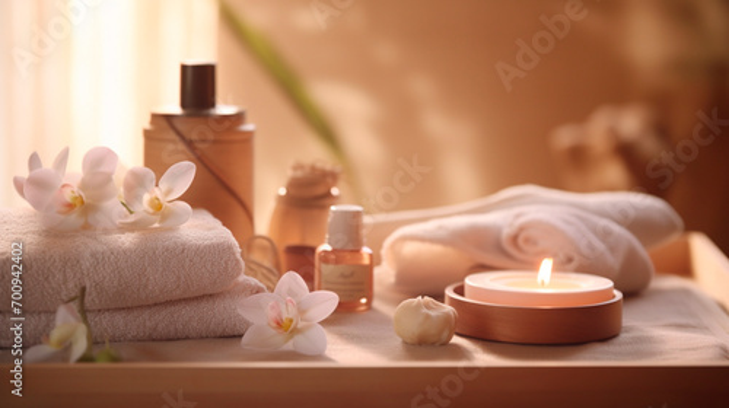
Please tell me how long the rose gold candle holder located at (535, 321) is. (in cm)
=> 10.8 centimeters, roughly.
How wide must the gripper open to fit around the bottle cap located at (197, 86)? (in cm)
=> Something like 2.4 centimeters.
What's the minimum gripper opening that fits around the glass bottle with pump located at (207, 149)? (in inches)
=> Approximately 3.0 inches.
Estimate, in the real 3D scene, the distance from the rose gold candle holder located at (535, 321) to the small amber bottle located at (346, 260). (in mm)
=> Around 152 millimeters, point to point.
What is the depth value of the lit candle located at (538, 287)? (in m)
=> The camera is 0.879 meters from the lit candle located at (538, 287).
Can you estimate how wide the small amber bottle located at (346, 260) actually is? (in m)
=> Probably around 0.037 meters.
